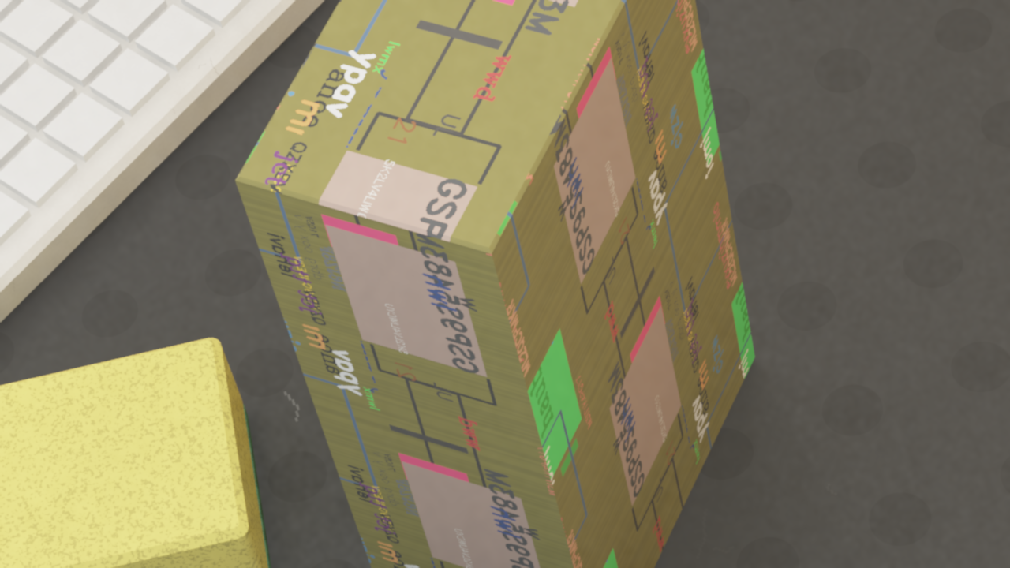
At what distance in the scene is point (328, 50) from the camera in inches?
30.94

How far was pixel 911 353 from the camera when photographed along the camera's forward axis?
0.937 m

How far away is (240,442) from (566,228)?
0.166m

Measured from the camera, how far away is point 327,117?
30.51 inches

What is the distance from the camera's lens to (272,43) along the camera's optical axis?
1024 mm

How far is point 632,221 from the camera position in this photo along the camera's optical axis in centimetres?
82.5

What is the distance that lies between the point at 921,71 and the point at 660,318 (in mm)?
164

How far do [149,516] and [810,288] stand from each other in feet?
0.614

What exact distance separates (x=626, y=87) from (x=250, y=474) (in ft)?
0.607

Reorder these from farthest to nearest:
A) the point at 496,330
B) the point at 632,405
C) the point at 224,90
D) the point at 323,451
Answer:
the point at 224,90 → the point at 323,451 → the point at 632,405 → the point at 496,330

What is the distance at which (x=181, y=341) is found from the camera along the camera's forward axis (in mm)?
974

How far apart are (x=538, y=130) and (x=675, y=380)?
13.9 centimetres

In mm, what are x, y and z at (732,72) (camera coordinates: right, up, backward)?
(63, 59, -999)

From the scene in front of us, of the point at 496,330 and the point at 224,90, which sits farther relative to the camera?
the point at 224,90

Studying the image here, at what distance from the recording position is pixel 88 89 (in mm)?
1012

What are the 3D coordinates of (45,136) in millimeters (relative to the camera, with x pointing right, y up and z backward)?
(-128, 41, -1004)

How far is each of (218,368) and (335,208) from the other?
0.559 feet

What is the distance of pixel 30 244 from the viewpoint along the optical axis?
984mm

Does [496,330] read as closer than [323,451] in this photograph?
Yes

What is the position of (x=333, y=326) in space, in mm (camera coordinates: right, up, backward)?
(-38, -10, -805)

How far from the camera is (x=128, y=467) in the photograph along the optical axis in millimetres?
909

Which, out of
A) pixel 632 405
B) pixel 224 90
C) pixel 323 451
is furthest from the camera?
pixel 224 90
